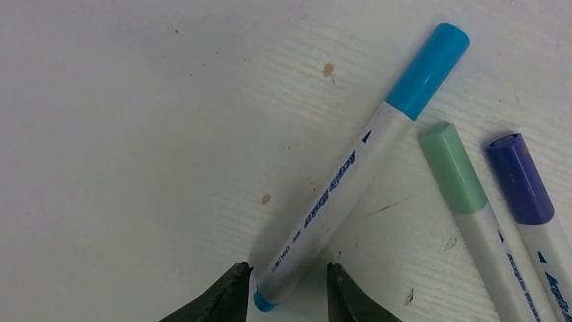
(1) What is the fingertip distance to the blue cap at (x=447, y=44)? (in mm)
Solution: 95 mm
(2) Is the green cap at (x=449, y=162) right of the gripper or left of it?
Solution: right
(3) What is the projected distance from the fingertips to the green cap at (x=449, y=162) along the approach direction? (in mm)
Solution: 14 mm
